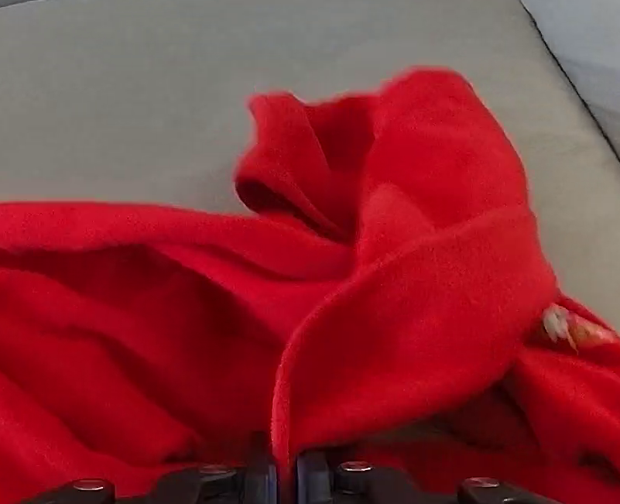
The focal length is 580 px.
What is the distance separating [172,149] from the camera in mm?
314

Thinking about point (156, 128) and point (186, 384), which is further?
point (156, 128)

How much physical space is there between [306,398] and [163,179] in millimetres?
192

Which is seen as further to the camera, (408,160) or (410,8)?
(410,8)

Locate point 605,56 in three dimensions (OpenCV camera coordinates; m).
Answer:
(0.237, -0.161, 0.400)

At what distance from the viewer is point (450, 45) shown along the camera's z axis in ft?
1.365

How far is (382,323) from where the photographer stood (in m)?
0.148

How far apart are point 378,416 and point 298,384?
0.022 m

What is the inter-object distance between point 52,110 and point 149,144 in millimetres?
86

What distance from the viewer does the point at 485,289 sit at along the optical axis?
0.156 meters

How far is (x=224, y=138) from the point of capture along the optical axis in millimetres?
321

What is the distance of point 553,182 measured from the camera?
310 mm

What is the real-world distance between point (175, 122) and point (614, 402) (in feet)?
0.914

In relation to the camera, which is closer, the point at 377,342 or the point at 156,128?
the point at 377,342

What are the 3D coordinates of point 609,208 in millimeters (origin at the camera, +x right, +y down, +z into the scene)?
(175, -28, 303)

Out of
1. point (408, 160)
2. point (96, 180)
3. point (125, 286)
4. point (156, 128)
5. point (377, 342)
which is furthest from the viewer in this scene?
point (156, 128)

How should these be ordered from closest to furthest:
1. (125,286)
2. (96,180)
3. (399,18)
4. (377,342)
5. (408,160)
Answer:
(377,342) → (125,286) → (408,160) → (96,180) → (399,18)

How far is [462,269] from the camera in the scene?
0.510 feet

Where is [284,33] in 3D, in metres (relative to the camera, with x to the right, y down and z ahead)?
(-0.018, -0.165, 0.411)

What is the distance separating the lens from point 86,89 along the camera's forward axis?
1.178ft

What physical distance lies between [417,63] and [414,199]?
0.237 meters

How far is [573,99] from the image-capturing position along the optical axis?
0.397 metres

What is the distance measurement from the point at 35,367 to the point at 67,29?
0.372m
